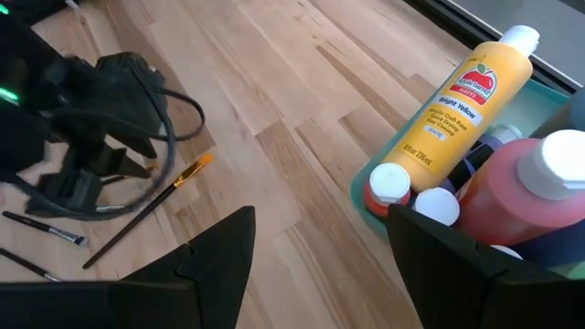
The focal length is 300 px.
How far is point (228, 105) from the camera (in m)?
0.383
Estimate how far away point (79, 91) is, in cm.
23.7
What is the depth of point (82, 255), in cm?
33.0
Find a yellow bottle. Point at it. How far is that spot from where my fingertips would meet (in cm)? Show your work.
Where the fingertips would meet: pixel (326, 214), depth ≈ 10.9 cm
Yellow bottle: pixel (492, 74), depth ≈ 22.9 cm
Forward = object depth − fingertip depth = 22.9 − 10.9 = 12.0 cm
Right of the fingertips ≈ 14.1 cm
Down from the fingertips ≈ -8.8 cm
Distance = √(forward² + right² + down²) = √(12.0² + 14.1² + (-8.8)²) = 20.5 cm
